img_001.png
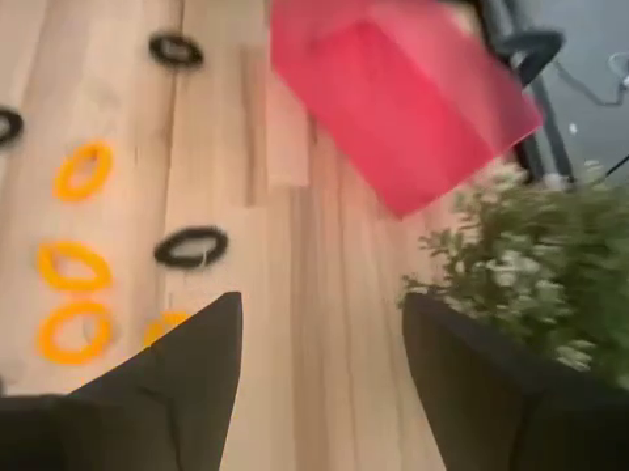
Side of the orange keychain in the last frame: left.
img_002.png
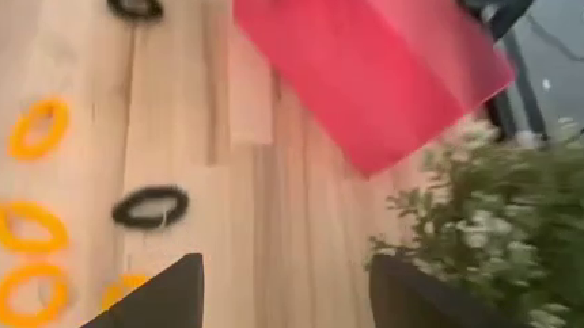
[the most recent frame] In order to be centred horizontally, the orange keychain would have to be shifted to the right.
